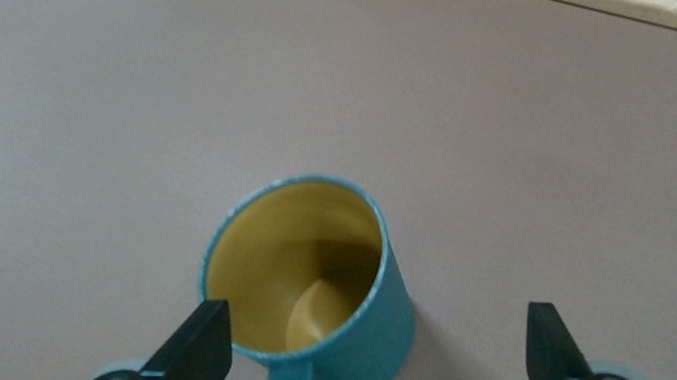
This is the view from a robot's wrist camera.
Point to the cup, then give the depth in centimeters.

column 317, row 279, 30.2 cm

